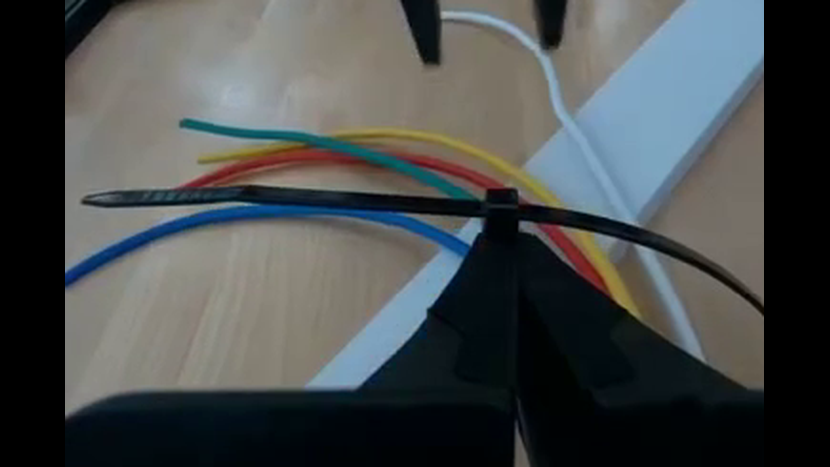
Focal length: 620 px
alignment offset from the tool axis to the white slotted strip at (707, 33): 10.0 centimeters to the right and 1.2 centimeters up.
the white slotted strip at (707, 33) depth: 27.6 centimeters.
